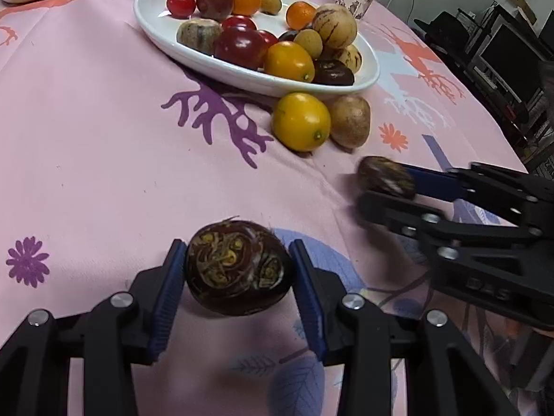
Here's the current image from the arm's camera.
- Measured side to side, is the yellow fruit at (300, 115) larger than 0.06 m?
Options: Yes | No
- No
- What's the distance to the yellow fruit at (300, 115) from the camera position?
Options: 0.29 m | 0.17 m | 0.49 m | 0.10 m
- 0.17 m
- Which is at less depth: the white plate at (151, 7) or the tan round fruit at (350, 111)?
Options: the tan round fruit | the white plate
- the tan round fruit
